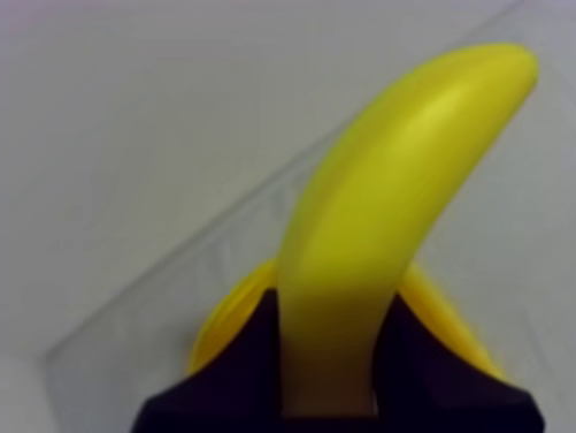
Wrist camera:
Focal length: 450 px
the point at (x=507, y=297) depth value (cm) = 34.8
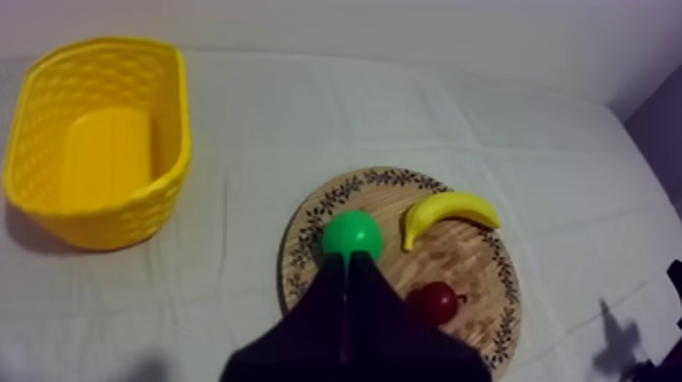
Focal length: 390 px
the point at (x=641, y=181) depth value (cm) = 85.5
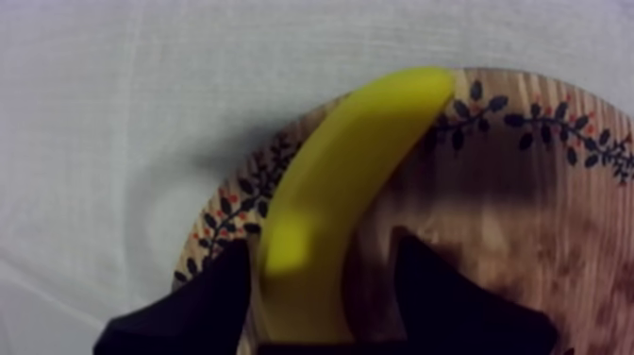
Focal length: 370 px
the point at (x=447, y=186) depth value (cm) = 15.3
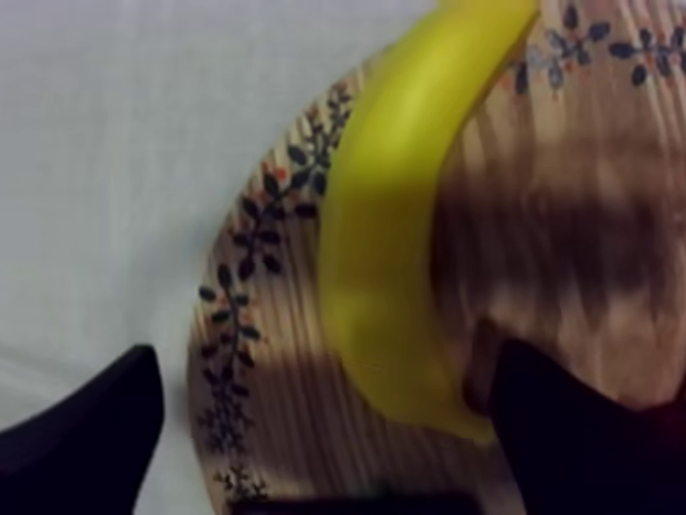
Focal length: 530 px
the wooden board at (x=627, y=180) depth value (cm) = 16.8
